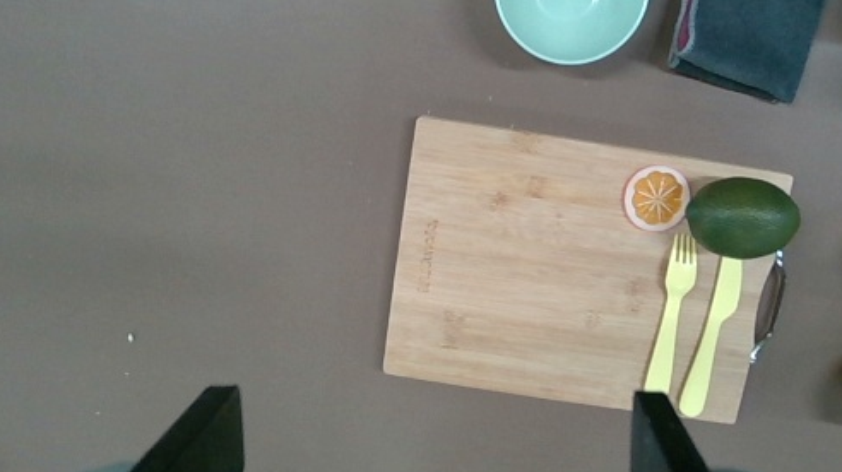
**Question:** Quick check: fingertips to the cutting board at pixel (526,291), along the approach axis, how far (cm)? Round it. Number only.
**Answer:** 42

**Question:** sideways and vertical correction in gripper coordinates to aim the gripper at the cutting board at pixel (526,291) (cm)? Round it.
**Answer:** 5 right, then 10 down

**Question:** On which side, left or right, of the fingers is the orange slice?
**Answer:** right

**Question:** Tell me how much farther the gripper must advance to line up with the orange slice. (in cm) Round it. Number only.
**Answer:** 40

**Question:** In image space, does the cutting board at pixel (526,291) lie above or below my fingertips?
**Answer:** above

